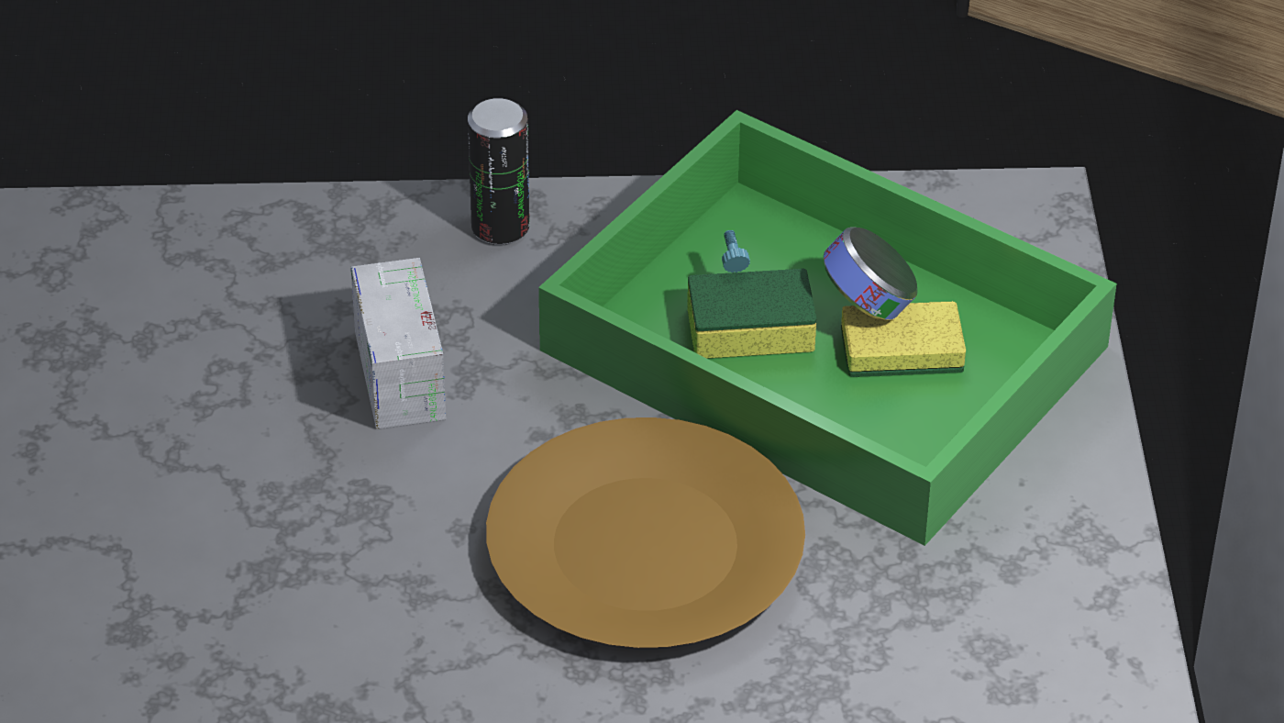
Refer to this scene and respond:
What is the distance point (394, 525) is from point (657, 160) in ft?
5.013

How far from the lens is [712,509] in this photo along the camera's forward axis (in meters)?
2.914

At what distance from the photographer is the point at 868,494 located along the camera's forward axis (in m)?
2.896

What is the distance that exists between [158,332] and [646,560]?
511mm

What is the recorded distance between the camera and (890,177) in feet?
10.610

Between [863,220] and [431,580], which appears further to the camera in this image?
[863,220]

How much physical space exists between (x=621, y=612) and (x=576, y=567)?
6.3cm

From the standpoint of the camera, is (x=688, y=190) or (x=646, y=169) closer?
(x=688, y=190)

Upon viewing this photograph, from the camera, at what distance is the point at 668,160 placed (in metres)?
4.364

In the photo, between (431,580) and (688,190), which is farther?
(688,190)

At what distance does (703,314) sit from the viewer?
303.3 centimetres

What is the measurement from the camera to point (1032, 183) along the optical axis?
3.229 m

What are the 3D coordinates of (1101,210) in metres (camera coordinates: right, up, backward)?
(0.566, 0.186, -4.300)

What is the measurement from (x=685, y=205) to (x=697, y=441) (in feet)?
0.942

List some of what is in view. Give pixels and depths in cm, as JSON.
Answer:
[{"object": "sponge", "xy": [904, 341], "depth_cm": 302.8}, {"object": "box", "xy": [398, 343], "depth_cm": 294.9}]

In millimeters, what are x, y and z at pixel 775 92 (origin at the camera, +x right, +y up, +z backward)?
(171, 345, -4464)

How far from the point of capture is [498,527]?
2876 millimetres

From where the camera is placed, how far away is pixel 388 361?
2.935 meters
